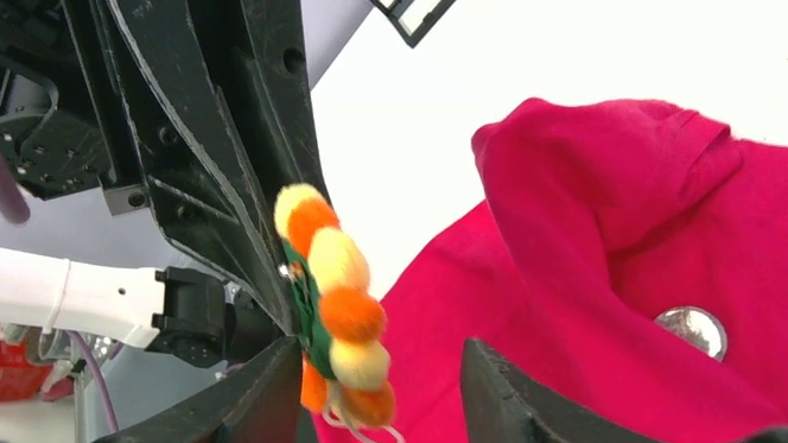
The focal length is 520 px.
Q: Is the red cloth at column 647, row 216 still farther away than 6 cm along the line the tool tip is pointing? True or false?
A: true
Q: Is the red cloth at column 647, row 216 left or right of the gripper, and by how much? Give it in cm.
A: It comes to 16.1 cm right.
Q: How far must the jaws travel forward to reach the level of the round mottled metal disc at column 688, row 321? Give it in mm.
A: I'd say 103 mm.
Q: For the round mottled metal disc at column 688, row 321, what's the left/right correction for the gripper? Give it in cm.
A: From here, 18.7 cm right.
